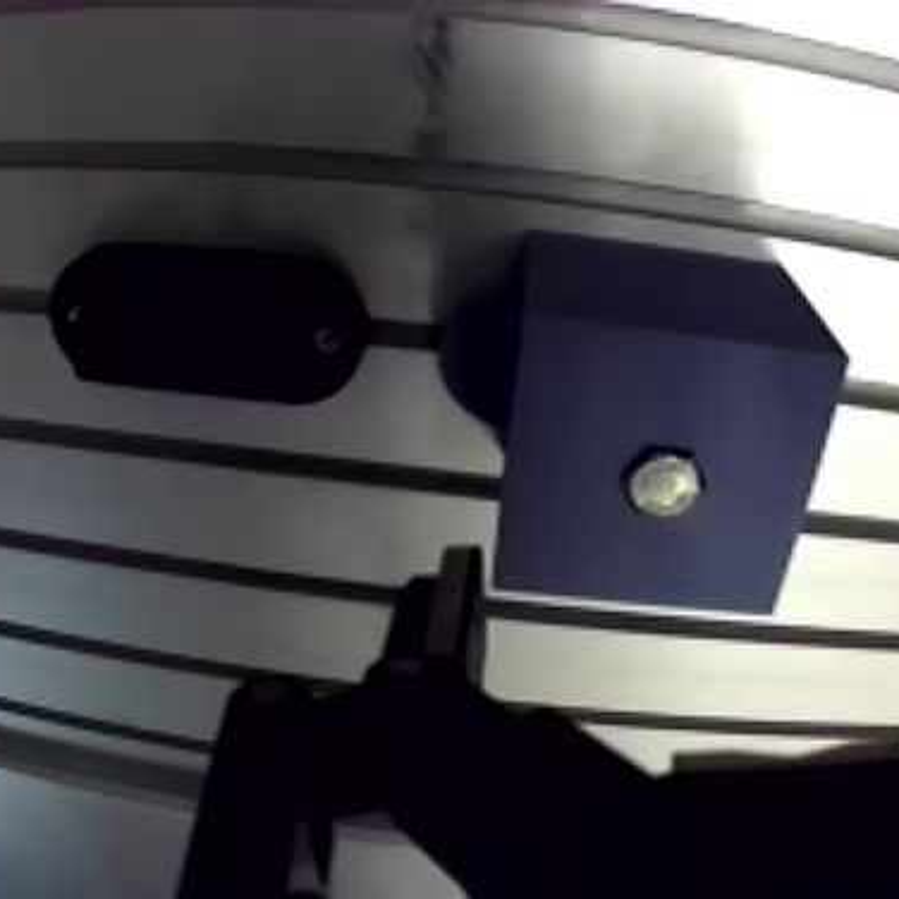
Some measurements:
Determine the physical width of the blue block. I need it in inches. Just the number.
2.9
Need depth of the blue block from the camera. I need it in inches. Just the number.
7.9
